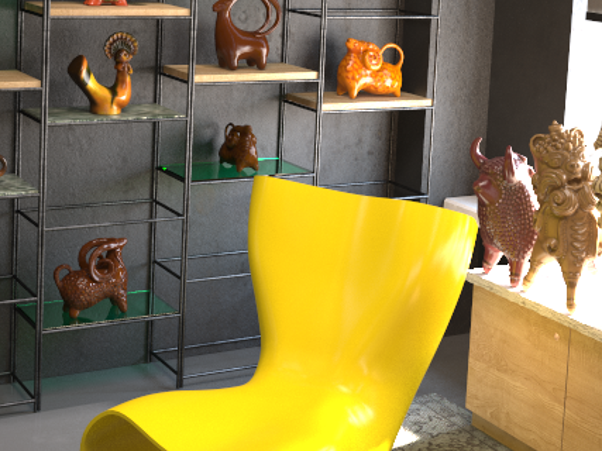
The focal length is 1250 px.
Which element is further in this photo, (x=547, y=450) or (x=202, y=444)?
(x=547, y=450)

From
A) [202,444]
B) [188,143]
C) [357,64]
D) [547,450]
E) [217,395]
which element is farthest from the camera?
[357,64]

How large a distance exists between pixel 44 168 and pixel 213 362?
1.08 meters

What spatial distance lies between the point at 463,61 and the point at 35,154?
1655 mm

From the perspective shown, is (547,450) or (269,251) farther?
(547,450)

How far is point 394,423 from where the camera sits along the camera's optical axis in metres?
3.39

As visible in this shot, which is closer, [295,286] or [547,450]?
[295,286]

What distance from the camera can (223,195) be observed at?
15.0 feet

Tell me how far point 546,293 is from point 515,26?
1284 millimetres

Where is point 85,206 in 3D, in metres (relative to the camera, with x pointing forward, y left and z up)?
(4.30, 0.74, 0.07)

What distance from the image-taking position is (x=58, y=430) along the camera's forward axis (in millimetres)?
3986

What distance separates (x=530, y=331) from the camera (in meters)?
3.81

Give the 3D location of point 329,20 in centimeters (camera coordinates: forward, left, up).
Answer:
(461, -11, 76)

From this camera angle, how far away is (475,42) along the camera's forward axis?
15.6 ft

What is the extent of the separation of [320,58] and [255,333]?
43.7 inches

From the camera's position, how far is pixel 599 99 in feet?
14.9

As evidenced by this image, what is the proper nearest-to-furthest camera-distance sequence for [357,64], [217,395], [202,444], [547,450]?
[202,444]
[217,395]
[547,450]
[357,64]

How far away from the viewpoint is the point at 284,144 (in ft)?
15.2

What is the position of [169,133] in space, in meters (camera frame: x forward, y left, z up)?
(4.40, 0.46, 0.33)

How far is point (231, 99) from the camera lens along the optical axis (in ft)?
14.7

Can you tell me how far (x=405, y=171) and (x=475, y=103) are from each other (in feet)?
1.24

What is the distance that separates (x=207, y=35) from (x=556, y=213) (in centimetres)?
146

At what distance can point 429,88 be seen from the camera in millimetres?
4685
